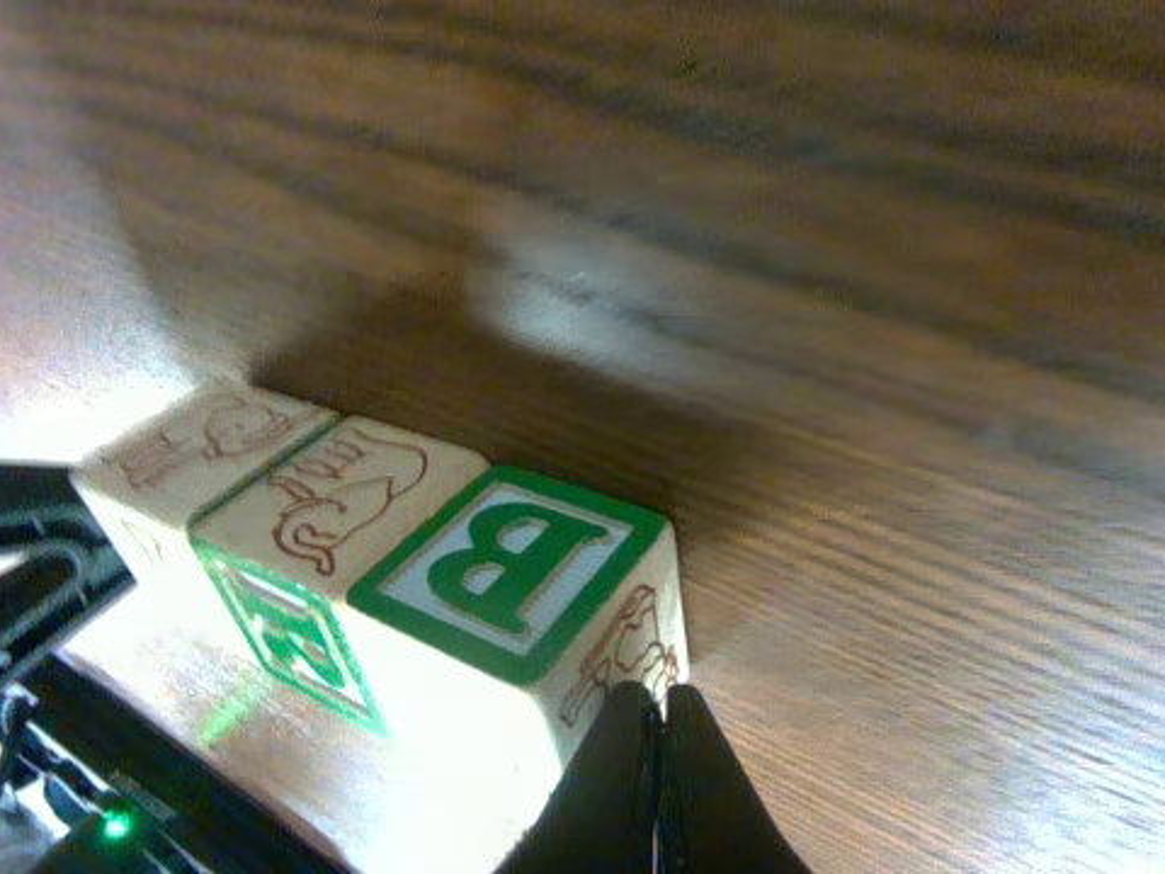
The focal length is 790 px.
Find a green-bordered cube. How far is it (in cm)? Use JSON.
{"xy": [304, 530], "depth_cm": 10.3}
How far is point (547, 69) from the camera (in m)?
0.075
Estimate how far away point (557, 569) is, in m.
0.095
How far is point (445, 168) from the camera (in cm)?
8.9
